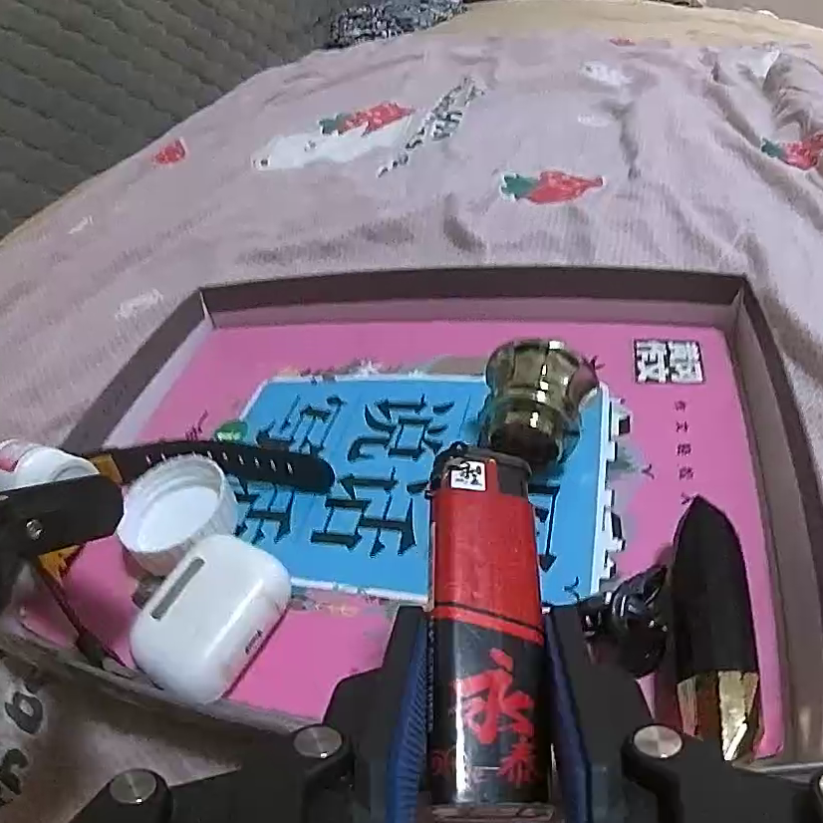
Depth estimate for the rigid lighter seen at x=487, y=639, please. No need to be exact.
About 11 centimeters from the camera.
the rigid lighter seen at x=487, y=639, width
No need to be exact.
Probably around 2 centimeters.
